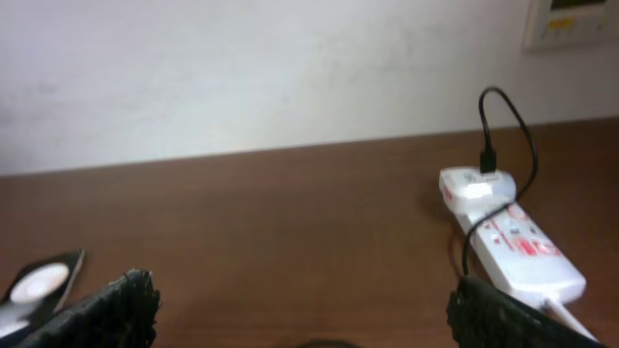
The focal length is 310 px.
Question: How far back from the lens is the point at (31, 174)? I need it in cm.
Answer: 68.4

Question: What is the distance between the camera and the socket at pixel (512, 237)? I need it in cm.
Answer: 30.5

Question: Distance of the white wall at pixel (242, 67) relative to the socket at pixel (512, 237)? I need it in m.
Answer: 0.483

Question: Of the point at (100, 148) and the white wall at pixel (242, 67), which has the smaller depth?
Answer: white wall at pixel (242, 67)

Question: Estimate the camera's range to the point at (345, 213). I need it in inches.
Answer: 16.5

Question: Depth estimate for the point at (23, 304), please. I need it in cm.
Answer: 33.4

